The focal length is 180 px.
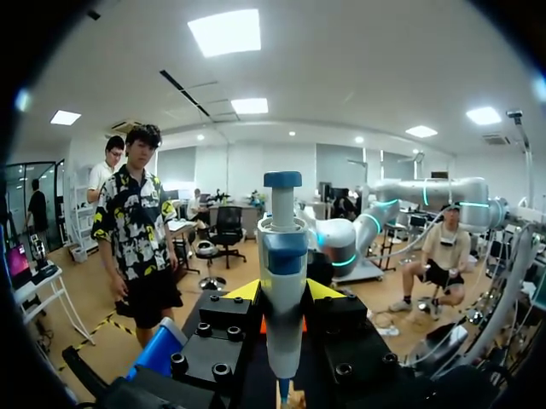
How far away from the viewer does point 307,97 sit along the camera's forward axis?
7.981ft

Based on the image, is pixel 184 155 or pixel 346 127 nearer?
pixel 346 127

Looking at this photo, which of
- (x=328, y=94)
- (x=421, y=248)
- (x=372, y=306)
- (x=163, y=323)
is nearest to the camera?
(x=163, y=323)

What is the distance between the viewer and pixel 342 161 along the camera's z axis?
210.88 inches

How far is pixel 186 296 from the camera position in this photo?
1723 mm

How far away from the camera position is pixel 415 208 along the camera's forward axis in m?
3.902

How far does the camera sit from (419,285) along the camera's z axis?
5.936ft

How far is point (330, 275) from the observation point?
0.305 m

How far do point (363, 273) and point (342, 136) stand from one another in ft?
11.529

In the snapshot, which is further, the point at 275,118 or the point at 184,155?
the point at 184,155

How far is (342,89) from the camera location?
2.030m

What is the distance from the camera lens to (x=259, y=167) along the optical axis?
16.944 feet

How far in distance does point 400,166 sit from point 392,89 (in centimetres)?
461.7

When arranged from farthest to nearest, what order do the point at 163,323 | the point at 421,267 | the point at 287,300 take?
the point at 421,267 → the point at 163,323 → the point at 287,300

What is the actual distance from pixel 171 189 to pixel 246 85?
14.690ft

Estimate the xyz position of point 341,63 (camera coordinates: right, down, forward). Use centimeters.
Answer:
(67.1, -165.3, 141.1)

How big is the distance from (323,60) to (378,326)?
2769 millimetres

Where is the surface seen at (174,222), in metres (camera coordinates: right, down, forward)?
(-1.397, 0.136, 2.084)

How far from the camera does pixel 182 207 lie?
180.62 inches

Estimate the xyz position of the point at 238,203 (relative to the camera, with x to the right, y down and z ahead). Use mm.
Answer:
(-1122, -244, 4694)

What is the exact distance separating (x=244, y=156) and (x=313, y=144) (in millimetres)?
2113

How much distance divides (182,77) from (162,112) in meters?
1.292

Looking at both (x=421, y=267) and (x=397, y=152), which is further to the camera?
(x=397, y=152)
